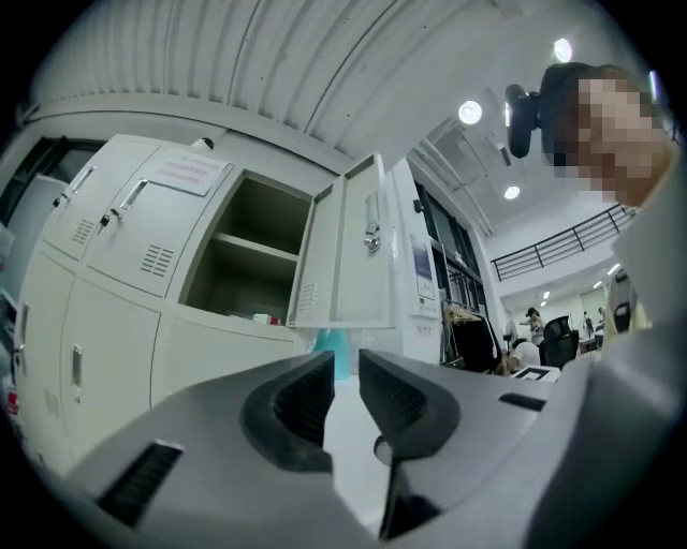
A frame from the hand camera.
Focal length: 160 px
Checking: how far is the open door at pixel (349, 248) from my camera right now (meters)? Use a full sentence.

The open door at pixel (349, 248) lies at roughly 0.312 m from the camera.

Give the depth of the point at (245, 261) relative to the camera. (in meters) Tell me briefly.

The depth at the point at (245, 261) is 0.489 m.

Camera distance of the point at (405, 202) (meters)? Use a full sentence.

The point at (405, 202) appears at a camera distance of 1.923 m.

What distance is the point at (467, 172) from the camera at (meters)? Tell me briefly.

The depth at the point at (467, 172) is 3.284 m.

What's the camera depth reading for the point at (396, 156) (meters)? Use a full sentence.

From the viewpoint of this photo, the point at (396, 156) is 1.078 m away.

